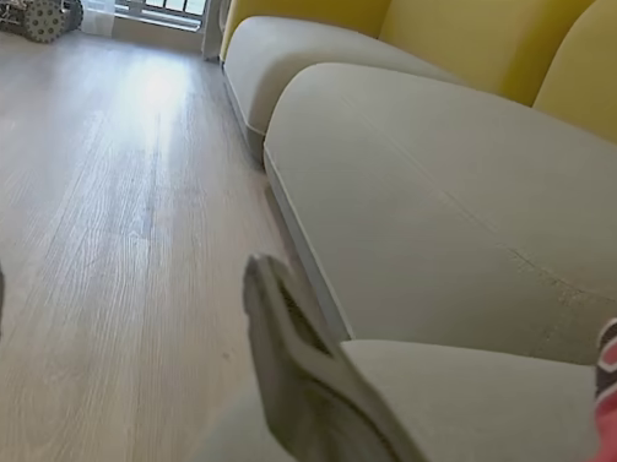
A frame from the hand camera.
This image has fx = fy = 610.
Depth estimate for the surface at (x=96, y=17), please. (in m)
3.460 m.
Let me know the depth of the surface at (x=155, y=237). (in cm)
120.8 cm.
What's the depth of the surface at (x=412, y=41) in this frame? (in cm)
247.0 cm.
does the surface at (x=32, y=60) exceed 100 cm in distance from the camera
Yes.
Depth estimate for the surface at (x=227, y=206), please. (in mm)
1460 mm.
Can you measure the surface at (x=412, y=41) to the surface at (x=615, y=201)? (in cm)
178.8 cm.
